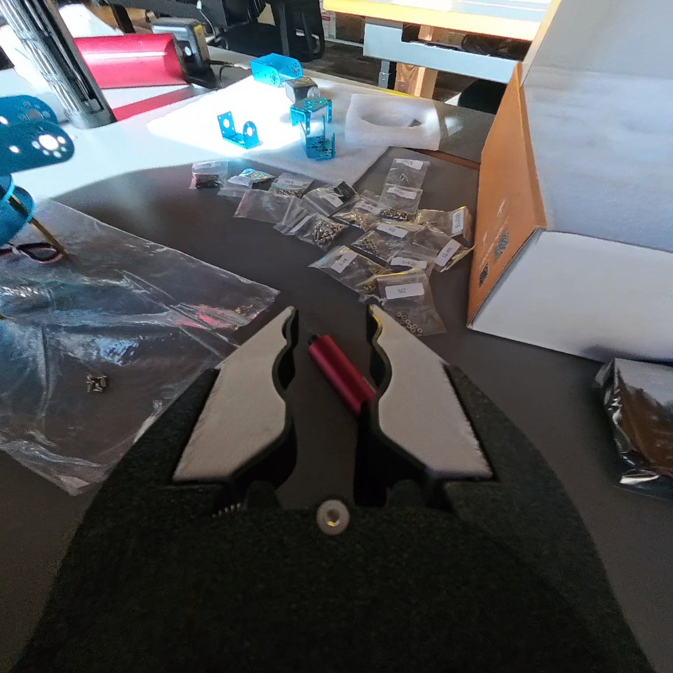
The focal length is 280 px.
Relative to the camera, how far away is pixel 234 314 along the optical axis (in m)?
0.214

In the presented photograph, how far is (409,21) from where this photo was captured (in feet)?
2.813

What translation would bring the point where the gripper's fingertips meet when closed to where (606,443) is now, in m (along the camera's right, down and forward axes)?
(0.159, 0.078, 0.013)

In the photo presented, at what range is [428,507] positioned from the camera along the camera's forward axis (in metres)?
0.067

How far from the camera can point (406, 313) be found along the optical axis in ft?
0.712

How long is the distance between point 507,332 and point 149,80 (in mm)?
651

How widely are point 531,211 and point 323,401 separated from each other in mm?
156

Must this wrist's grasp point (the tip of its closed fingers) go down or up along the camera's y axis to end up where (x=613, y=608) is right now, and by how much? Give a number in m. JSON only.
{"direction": "down", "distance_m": 0.057}

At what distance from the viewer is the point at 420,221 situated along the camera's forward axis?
282mm

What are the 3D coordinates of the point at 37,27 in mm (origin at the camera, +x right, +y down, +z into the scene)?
(-331, -342, 312)

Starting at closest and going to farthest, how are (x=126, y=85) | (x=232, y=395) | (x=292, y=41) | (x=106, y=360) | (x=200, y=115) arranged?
(x=232, y=395) < (x=106, y=360) < (x=200, y=115) < (x=126, y=85) < (x=292, y=41)

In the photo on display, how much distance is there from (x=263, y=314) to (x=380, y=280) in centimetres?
9.5

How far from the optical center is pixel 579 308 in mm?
166

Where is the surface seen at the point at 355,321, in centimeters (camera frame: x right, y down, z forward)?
(1.4, -1.1, 21.2)

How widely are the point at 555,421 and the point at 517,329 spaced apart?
0.202 ft

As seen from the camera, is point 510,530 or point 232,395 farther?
point 232,395

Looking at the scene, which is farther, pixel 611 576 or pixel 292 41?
pixel 292 41

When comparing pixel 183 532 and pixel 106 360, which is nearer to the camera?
pixel 183 532

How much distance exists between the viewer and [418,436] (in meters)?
0.071

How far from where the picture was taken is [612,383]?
16.9 centimetres

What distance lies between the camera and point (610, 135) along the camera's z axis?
0.238m

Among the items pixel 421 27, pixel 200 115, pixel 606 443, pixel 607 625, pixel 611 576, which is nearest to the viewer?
pixel 607 625

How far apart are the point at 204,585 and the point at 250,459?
2.4 cm

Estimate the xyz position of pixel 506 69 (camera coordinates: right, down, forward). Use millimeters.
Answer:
(506, -795, 840)

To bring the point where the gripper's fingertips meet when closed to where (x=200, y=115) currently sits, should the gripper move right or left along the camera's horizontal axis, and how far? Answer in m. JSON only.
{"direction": "left", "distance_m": 0.194}

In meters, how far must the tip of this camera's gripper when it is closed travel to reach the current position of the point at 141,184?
0.309

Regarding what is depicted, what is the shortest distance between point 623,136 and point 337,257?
26.1cm
